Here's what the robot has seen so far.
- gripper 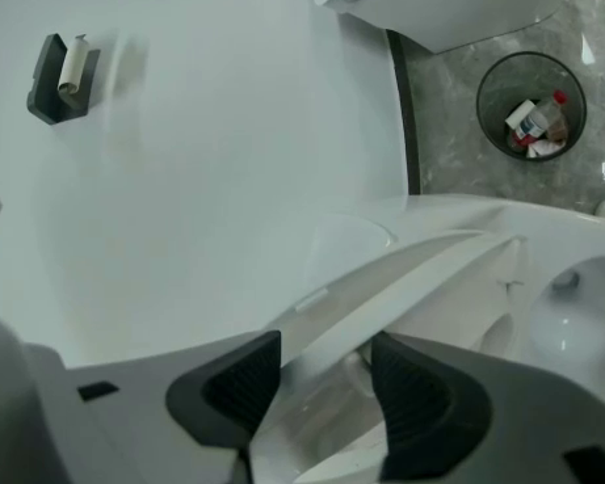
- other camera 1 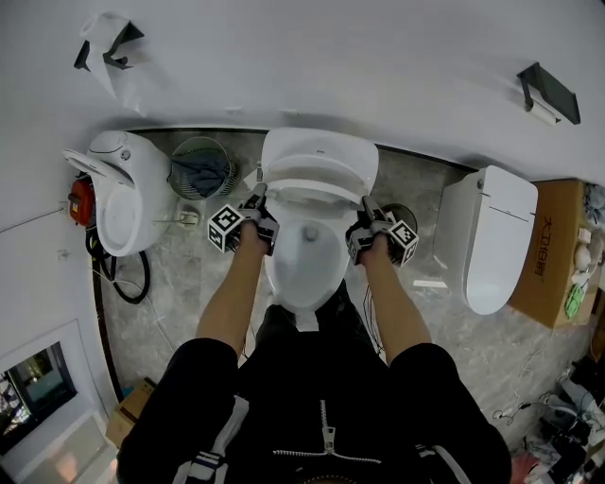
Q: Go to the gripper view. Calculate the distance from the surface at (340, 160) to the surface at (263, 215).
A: 28.0 cm.
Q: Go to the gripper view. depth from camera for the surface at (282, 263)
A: 51.5 cm.
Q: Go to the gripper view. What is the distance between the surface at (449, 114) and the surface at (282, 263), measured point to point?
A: 77.9 cm.
